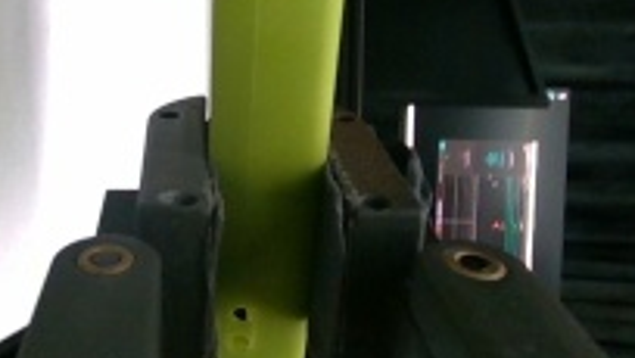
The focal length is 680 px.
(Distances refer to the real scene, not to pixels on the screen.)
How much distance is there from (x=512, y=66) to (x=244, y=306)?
5.942 feet

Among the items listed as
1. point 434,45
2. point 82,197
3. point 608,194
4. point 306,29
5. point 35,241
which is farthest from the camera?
point 608,194

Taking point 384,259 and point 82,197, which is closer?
point 384,259

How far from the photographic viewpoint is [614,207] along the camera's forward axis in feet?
7.640

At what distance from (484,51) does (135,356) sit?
6.039ft

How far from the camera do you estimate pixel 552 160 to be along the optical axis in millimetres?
1978

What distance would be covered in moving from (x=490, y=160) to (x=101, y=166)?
179.1cm

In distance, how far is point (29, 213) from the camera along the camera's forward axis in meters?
0.189

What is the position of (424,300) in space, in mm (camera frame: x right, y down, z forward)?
(10, 11, 69)

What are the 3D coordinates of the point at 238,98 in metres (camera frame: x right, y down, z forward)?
(-0.009, -0.009, 0.078)

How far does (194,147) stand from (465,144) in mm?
1885

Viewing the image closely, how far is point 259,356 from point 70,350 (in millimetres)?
42

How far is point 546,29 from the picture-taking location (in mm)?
2213

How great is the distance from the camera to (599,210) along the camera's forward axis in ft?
7.650

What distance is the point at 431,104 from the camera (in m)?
1.765

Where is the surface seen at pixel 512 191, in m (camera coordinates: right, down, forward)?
(0.513, 0.026, 1.996)

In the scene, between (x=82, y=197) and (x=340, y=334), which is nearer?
(x=340, y=334)

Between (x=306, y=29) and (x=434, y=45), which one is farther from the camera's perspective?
(x=434, y=45)

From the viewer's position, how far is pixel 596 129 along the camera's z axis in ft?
7.461

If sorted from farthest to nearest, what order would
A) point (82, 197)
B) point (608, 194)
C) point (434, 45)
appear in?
point (608, 194) → point (434, 45) → point (82, 197)

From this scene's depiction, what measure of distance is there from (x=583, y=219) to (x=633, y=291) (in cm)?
27.4

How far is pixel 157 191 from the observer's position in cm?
7.5

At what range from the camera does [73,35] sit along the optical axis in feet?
0.696
